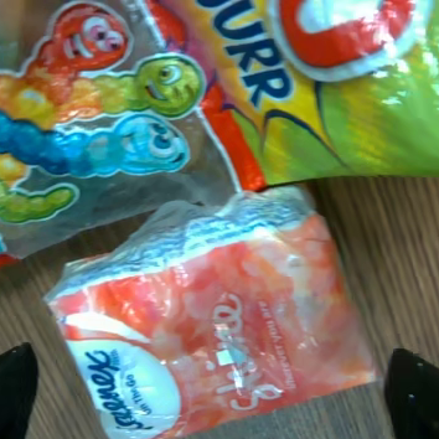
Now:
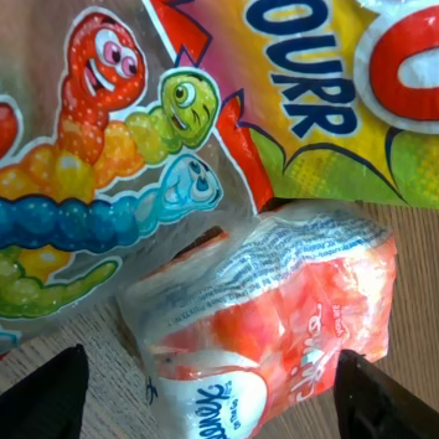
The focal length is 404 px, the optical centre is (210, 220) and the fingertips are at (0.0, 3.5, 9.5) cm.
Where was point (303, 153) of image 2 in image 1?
[267, 127]
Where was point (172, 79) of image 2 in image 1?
[159, 62]
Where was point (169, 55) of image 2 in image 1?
[157, 41]
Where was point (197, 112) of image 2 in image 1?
[180, 90]
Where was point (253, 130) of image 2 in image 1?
[234, 111]
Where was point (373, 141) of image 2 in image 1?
[307, 101]
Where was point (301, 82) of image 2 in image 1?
[245, 50]
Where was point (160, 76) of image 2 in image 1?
[145, 56]
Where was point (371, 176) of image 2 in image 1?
[314, 141]
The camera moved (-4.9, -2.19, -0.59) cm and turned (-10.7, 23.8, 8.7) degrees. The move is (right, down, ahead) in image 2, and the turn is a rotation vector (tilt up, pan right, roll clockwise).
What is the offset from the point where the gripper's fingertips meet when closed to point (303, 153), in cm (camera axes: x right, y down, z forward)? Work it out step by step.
Match in image 1: (267, 127)
Lens distortion: small
With the camera's turn undone = (267, 127) rotated by (10.7, -23.8, -8.7) degrees = (71, 42)
Shift in x = 71 − 303 = -232 px
Pixels from centre = 71 − 210 = -139 px
Depth = (focal length × move right − pixels from centre × move ahead) / shift = (404 × (-4.9) − (-139) × (-0.59)) / (-232) = (-1979.6 − 82.01) / (-232) = -2061.61 / (-232) = 8.9 cm
Right of the camera = (x − centre x) × depth / focal length = (303 − 210) × 8.9 / 404 = 2.0 cm
Down from the camera = (y − centre y) × depth / focal length = (153 − 220) × 8.9 / 404 = -1.5 cm
Offset = (right, down, depth) − fingertips = (2.0, -1.5, 8.9) − (0.0, 3.5, 9.5) = (2.0, -5.0, -0.6) cm
Is that point where the fingertips would close? no
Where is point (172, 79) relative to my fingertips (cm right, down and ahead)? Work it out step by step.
Match in image 1: (159, 62)
Lens distortion: small
With the camera's turn undone = (159, 62) rotated by (10.7, -23.8, -8.7) degrees = (-90, -46)
Shift in x = -90 − 172 = -262 px
Pixels from centre = -90 − 210 = -300 px
Depth = (focal length × move right − pixels from centre × move ahead) / shift = (404 × (-4.9) − (-300) × (-0.59)) / (-262) = (-1979.6 − 177) / (-262) = -2156.6 / (-262) = 8.2 cm
Right of the camera = (x − centre x) × depth / focal length = (172 − 210) × 8.2 / 404 = -0.8 cm
Down from the camera = (y − centre y) × depth / focal length = (79 − 220) × 8.2 / 404 = -2.9 cm
Offset = (right, down, depth) − fingertips = (-0.8, -2.9, 8.2) − (0.0, 3.5, 9.5) = (-0.8, -6.4, -1.3) cm
Is that point where the fingertips would close? no
